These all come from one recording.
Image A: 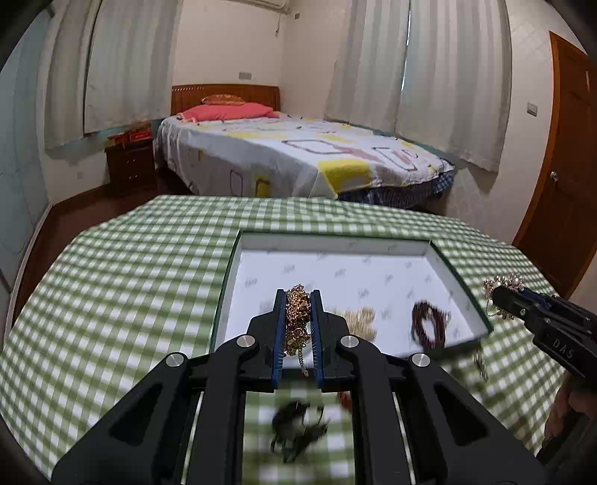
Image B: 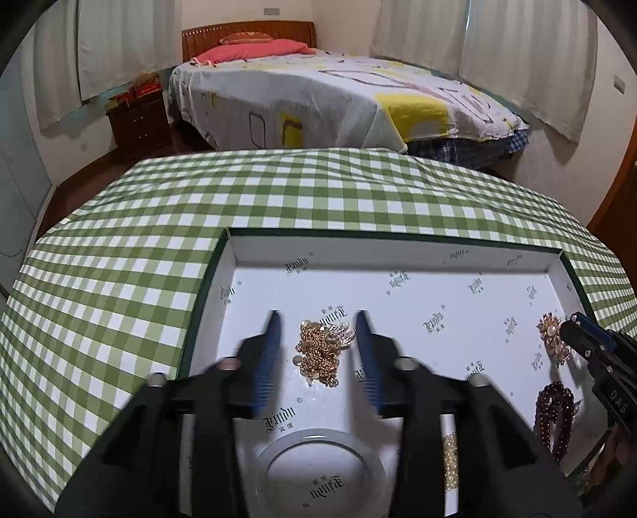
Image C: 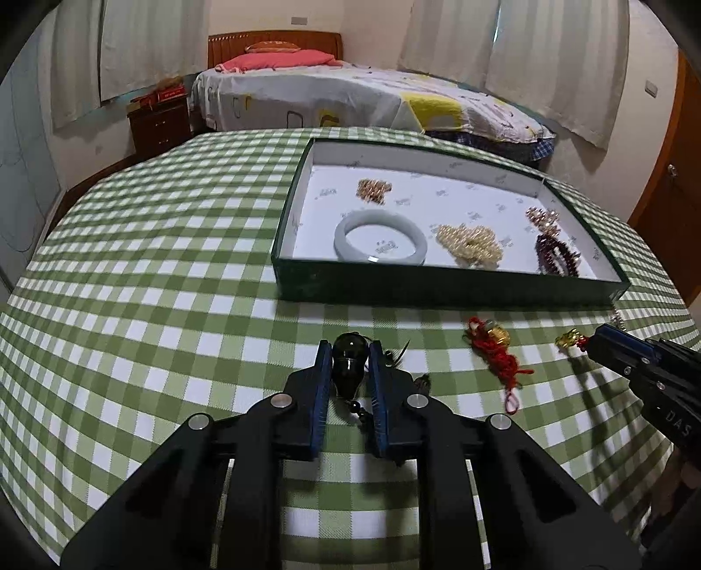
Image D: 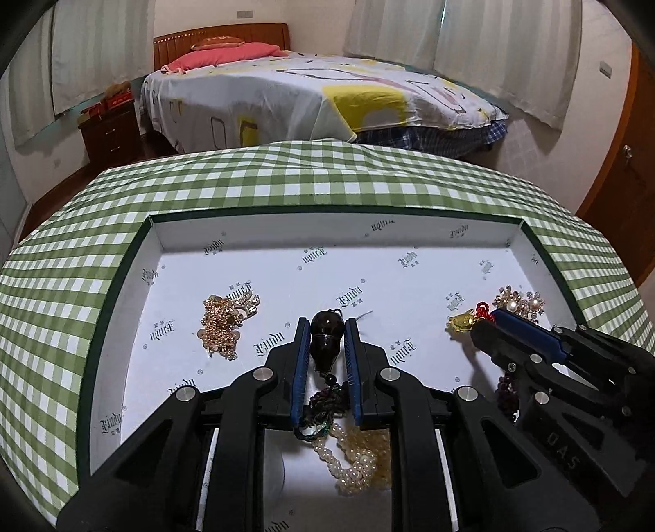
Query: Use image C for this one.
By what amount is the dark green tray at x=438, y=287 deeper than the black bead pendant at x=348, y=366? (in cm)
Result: The dark green tray at x=438, y=287 is 3.8 cm farther back.
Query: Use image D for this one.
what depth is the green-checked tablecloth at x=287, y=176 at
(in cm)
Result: Close to 24.2 cm.
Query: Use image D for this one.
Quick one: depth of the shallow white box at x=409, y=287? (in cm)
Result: About 17.1 cm from the camera.
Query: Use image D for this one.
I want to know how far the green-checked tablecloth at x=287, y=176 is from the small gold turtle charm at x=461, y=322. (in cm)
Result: My estimate is 20.4 cm.
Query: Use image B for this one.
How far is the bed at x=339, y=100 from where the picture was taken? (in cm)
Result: Depth: 37.1 cm.
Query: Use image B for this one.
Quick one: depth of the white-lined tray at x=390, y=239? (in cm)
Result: About 16.5 cm.
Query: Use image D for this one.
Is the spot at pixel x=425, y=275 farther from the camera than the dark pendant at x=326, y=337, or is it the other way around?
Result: The spot at pixel x=425, y=275 is further away.
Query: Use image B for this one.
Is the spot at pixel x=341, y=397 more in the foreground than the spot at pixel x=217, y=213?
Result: Yes.
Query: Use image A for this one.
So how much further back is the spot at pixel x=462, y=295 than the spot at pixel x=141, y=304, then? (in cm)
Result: Approximately 3.9 cm.
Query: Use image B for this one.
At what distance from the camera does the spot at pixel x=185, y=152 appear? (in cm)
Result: Estimated at 139.7 cm.
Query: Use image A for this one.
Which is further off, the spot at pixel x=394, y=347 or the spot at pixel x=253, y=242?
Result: The spot at pixel x=253, y=242, I'd say.
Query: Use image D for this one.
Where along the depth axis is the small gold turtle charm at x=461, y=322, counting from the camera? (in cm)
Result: 14.1 cm from the camera.
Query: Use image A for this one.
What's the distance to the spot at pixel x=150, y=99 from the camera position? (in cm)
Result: The camera is 152.3 cm from the spot at pixel x=150, y=99.
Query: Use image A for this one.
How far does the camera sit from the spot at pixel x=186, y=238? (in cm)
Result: 36.3 cm from the camera.
